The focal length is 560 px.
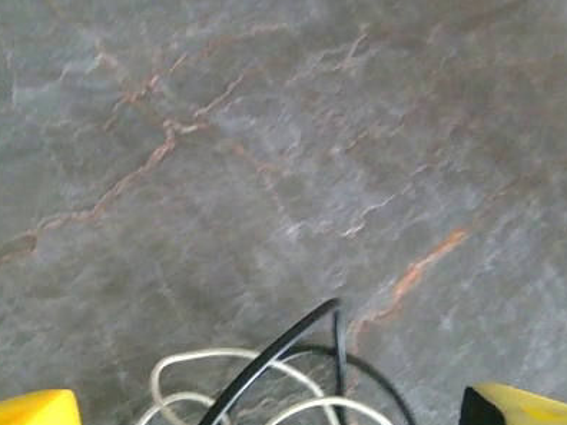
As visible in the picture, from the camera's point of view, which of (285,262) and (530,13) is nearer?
(285,262)

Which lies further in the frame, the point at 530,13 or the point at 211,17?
the point at 530,13

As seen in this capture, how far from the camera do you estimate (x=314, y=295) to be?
0.634 ft

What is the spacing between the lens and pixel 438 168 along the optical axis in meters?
0.245

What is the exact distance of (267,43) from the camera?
207 mm

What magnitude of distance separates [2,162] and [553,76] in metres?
0.289

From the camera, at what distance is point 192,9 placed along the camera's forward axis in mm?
192

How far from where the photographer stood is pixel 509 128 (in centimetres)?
28.1

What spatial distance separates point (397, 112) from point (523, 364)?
0.397 feet

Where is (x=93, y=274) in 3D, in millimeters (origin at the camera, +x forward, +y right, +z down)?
(154, -53, 17)

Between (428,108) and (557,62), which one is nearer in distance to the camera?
(428,108)

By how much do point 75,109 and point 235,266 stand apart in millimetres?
68

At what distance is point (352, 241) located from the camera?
0.208 metres

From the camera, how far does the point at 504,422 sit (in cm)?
7.7

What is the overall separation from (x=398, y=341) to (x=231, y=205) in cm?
8.2

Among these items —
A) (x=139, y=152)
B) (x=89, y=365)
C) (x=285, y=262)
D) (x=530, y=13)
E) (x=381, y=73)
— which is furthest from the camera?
(x=530, y=13)

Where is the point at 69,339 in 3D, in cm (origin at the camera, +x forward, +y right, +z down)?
(14.6, -5.7, 3.4)

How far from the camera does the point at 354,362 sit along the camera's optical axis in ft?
0.635

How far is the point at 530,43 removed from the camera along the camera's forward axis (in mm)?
311

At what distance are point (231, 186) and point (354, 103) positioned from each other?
0.070 metres

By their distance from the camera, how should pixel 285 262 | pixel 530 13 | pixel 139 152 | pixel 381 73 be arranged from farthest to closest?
pixel 530 13 > pixel 381 73 > pixel 285 262 > pixel 139 152

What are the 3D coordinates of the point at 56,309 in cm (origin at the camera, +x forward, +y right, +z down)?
(14.6, -6.0, 2.6)

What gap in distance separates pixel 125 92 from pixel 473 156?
16.2 centimetres
